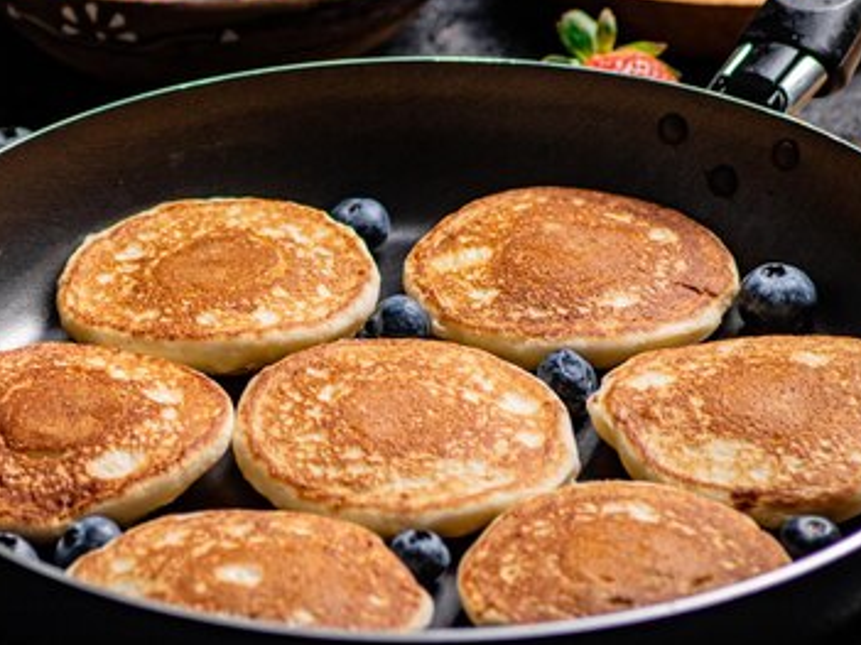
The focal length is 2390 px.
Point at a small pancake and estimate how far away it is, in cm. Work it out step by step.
Position in the image: (263, 570)
Edge pixels: (77, 560), (428, 594)
Span in the image = sqrt((428 - 77)**2 + (594 - 560)**2) = 353 px
Actual span ~ 7.1 cm
Distance = focal length * actual span / span in the image = 2390 * 7.1 / 353 = 48.1 cm
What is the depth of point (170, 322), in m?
0.560
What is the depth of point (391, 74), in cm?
61.0
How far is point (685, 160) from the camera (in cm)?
59.0
